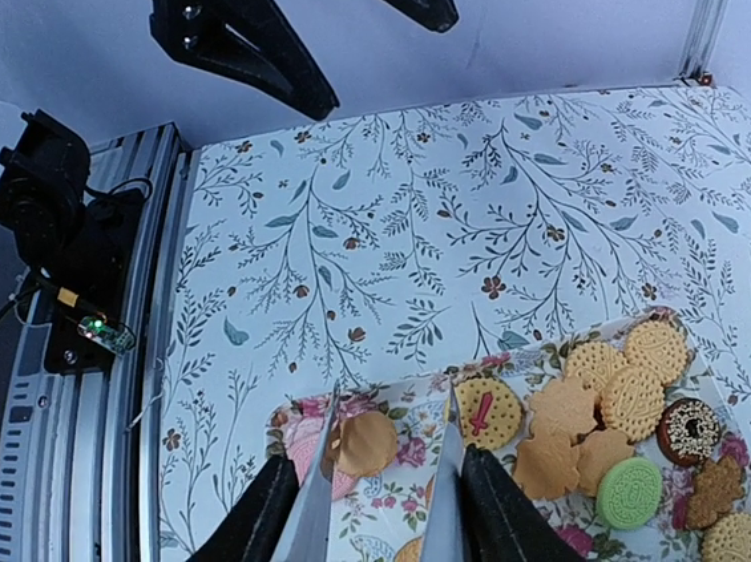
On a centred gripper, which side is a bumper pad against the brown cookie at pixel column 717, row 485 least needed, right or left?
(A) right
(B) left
(B)
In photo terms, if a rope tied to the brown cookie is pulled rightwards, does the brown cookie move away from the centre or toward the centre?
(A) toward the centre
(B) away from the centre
(B)
